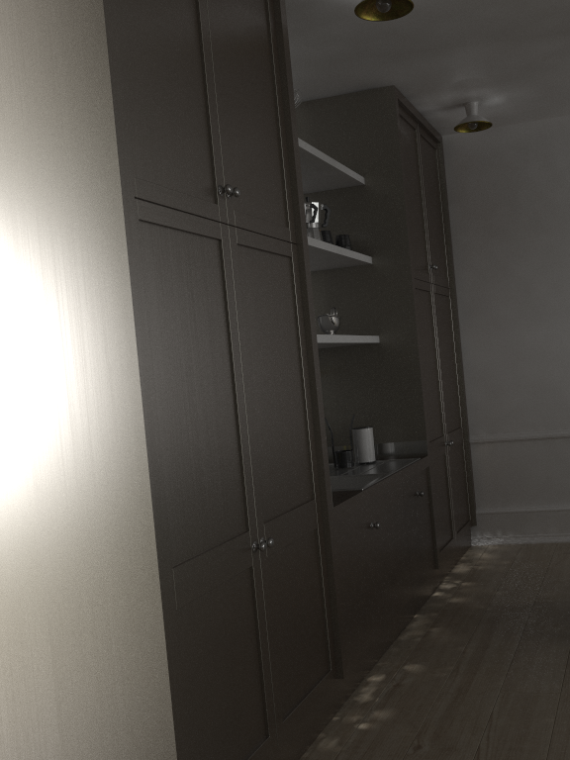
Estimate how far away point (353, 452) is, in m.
3.844
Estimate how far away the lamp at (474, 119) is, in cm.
447.8
